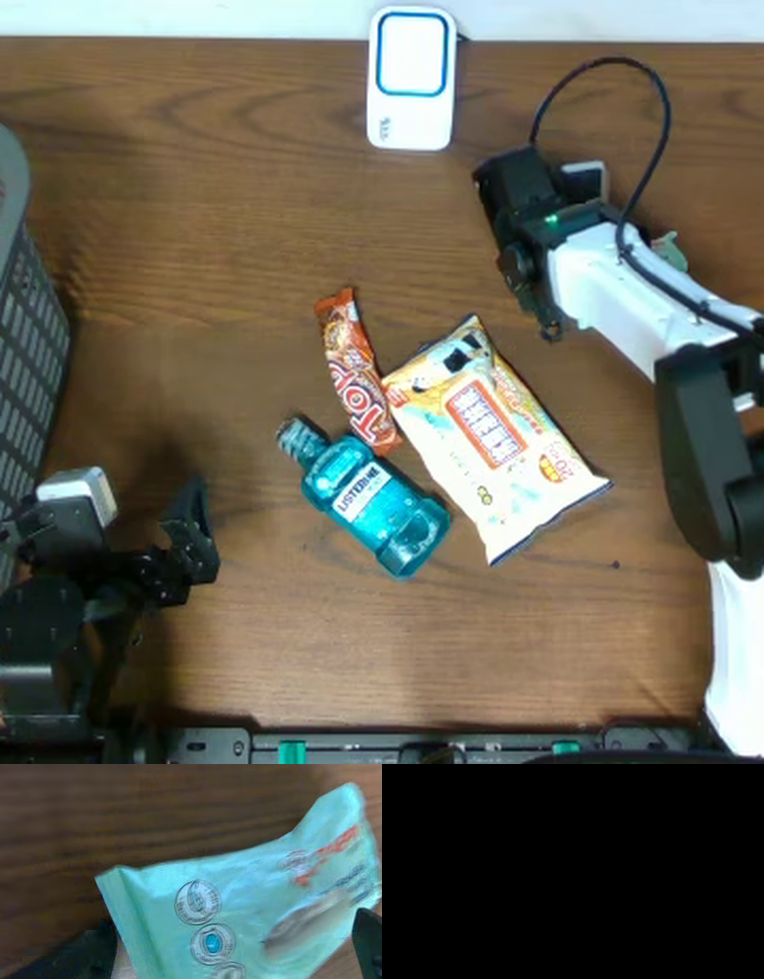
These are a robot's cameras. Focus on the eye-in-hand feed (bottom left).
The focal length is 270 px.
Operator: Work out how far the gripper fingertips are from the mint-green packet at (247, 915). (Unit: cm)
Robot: Approx. 1.1 cm.
